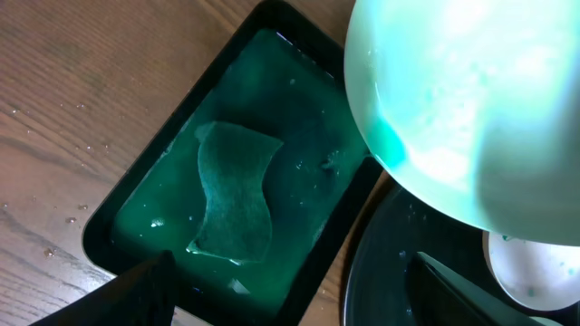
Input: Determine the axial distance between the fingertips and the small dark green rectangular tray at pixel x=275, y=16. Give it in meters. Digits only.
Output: 0.249
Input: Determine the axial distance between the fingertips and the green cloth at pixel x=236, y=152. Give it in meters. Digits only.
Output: 0.181
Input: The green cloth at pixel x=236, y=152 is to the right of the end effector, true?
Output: No
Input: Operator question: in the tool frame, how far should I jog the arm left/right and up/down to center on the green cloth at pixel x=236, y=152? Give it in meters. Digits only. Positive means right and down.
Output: -0.050, 0.040
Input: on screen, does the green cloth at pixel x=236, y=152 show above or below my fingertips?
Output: Above
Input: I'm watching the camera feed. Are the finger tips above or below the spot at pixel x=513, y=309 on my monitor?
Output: Above
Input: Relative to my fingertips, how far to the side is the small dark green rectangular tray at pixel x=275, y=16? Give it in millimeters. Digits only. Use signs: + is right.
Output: -16
